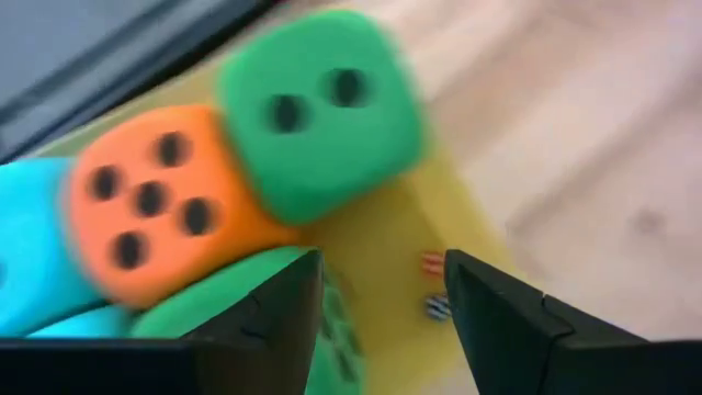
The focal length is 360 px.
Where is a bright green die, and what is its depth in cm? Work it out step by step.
Position in the image: (325, 124)
Endpoints: (238, 153), (403, 70)
Span in the image = √((403 − 238)² + (153 − 70)²) = 185 px
Actual span ≈ 7.6 cm
Depth = focal length × actual span ÷ span in the image = 360 × 7.6 ÷ 185 = 14.8 cm
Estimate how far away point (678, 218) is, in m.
0.207
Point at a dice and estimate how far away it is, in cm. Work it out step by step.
Position in the image: (169, 218)
Endpoints: (75, 242), (239, 169)
Span in the image = √((239 − 75)² + (242 − 169)²) = 180 px
Actual span ≈ 7.7 cm
Depth = focal length × actual span ÷ span in the image = 360 × 7.7 ÷ 180 = 15.4 cm
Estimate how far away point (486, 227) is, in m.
0.217
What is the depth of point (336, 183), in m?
0.145
